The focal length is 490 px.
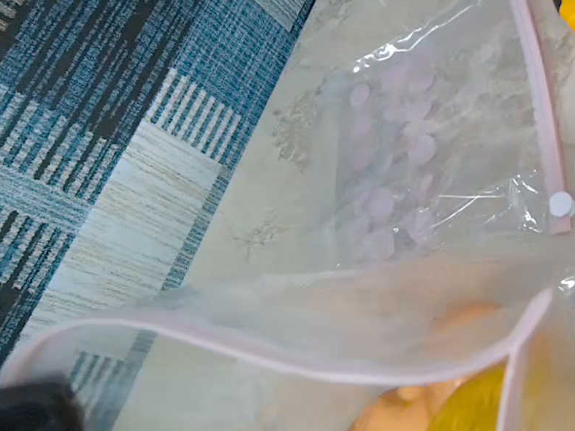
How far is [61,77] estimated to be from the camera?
627 millimetres

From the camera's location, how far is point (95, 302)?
0.669 meters

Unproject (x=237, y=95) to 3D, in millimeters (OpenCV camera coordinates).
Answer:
(-59, -154, 727)

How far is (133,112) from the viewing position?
2.186 ft

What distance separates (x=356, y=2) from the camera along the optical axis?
0.617m

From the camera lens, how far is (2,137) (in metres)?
0.610

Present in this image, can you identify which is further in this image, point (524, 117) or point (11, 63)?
point (11, 63)

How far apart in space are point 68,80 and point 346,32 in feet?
1.004

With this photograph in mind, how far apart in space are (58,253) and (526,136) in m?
0.526

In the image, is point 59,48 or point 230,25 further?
point 230,25

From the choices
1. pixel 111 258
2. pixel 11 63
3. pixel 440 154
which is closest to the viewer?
pixel 440 154

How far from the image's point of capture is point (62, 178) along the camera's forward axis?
639 millimetres

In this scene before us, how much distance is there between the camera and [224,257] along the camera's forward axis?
59.3 cm

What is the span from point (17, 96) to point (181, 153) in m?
0.168

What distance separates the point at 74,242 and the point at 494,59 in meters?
0.500

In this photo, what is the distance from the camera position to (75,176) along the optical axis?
645 mm

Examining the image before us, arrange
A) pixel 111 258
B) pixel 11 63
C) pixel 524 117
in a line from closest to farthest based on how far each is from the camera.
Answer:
pixel 524 117, pixel 11 63, pixel 111 258

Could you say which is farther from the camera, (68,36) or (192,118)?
(192,118)

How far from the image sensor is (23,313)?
63.8 cm

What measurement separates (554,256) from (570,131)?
0.290 feet

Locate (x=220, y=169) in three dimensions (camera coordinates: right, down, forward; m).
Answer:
(-0.080, -0.058, 0.725)

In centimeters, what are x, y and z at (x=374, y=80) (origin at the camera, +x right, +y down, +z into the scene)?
(9.2, -13.2, 51.2)

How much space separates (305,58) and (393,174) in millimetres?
279
